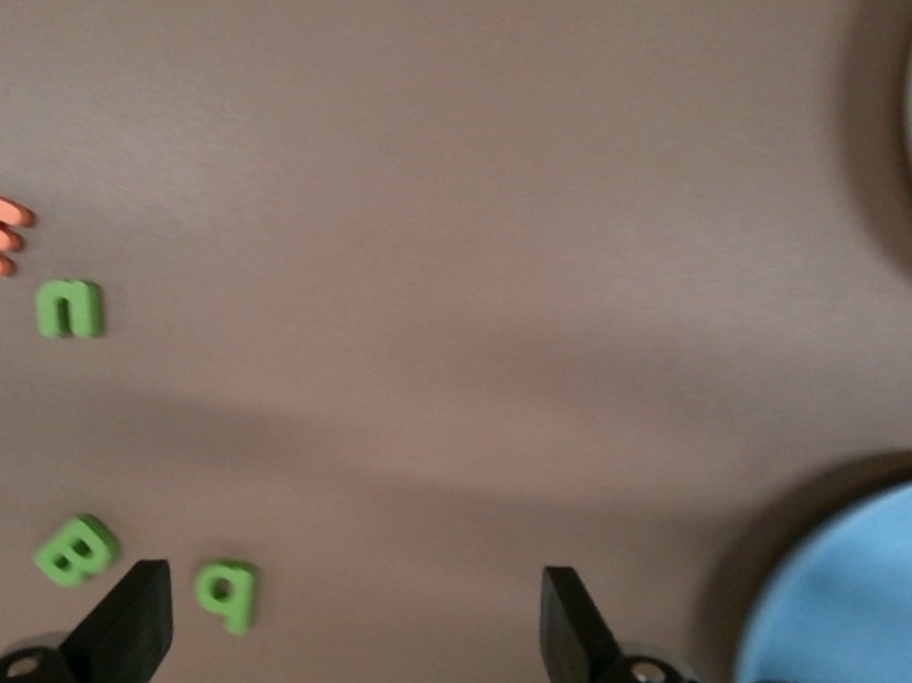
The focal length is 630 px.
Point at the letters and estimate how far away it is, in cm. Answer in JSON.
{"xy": [69, 306], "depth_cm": 27.3}
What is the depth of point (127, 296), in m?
0.274
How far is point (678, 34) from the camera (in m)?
0.258
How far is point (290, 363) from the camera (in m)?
0.278
